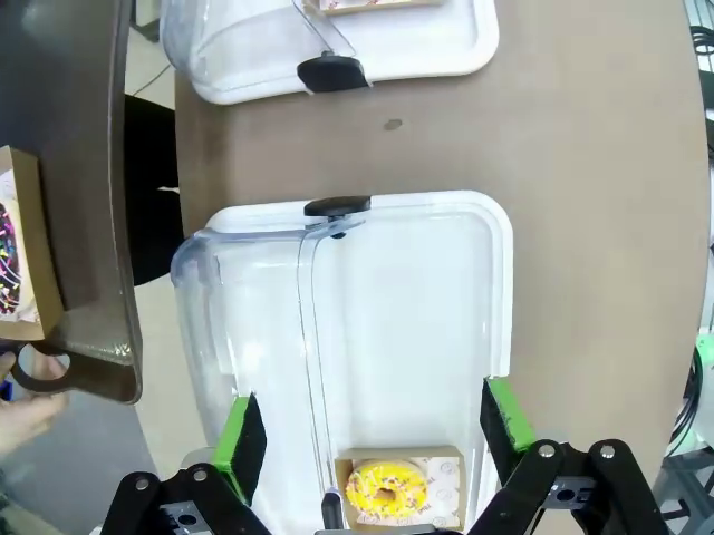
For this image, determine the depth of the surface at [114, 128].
8.0 in
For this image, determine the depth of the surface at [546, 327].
15.0 in
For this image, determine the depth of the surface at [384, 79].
13.1 in
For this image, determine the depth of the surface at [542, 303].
14.8 in
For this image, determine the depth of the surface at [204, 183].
16.2 in
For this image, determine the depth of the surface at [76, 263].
9.7 in
